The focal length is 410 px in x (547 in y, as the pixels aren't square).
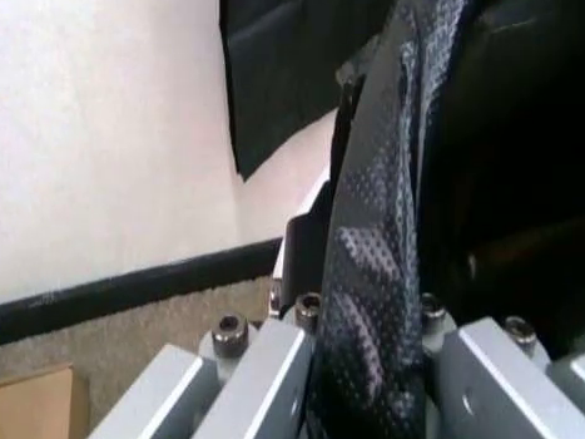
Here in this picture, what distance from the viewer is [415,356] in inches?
3.26

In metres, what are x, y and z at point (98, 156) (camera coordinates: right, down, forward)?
(-0.195, -0.048, 0.411)

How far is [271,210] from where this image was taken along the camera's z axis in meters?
0.540

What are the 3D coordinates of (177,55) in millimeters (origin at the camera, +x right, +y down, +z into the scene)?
(-107, -114, 376)

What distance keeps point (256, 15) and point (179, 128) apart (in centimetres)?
14.6

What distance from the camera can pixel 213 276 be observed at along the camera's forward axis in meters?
0.568

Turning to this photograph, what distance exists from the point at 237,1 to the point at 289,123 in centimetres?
12.8

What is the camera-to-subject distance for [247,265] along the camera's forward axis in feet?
1.894

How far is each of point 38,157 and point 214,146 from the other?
0.168m

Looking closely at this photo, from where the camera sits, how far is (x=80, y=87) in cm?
36.6

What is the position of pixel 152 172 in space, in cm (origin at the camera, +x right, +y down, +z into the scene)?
(-15.1, -3.8, 44.1)

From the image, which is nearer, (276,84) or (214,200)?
(276,84)

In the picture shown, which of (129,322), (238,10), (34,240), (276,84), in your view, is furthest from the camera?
(129,322)

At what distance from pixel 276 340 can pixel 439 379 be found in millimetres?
36

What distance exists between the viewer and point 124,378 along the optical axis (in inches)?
19.77

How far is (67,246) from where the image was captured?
0.465 m

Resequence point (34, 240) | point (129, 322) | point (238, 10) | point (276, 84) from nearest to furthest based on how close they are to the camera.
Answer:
point (238, 10), point (276, 84), point (34, 240), point (129, 322)

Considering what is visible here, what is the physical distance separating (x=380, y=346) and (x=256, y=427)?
29mm

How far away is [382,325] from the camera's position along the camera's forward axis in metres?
0.083

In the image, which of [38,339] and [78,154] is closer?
[78,154]

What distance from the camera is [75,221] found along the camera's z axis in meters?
0.449

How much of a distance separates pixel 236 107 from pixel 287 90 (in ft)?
0.198

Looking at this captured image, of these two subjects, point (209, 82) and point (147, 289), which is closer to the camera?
point (209, 82)
